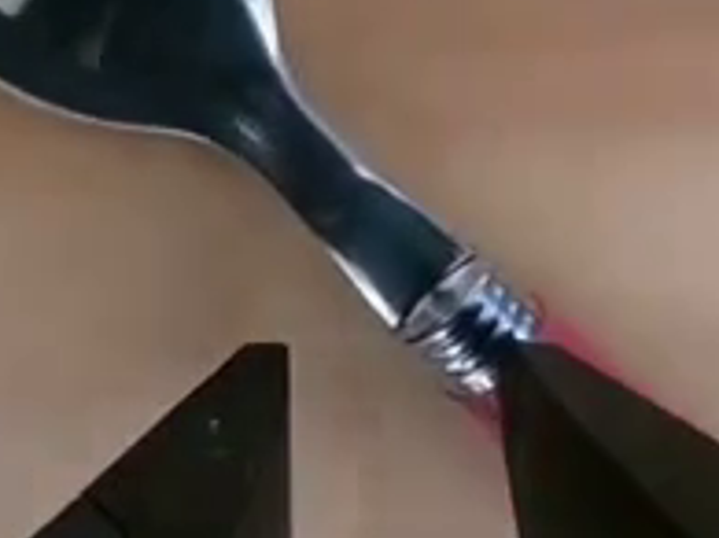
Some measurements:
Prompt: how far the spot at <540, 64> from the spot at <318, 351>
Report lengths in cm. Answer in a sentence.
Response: distance from the spot at <540, 64> to the spot at <318, 351> is roughly 3 centimetres

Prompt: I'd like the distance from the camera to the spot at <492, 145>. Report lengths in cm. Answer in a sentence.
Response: The z-distance from the camera to the spot at <492, 145> is 11 centimetres.

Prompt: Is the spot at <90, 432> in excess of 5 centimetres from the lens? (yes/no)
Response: yes

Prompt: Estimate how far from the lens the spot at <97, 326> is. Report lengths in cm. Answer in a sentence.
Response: The distance from the camera to the spot at <97, 326> is 11 centimetres.

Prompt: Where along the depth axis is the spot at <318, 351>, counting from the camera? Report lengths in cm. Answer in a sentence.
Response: From the viewpoint of this photo, the spot at <318, 351> is 11 centimetres away.

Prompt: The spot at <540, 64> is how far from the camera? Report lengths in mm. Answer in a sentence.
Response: The depth of the spot at <540, 64> is 105 millimetres.

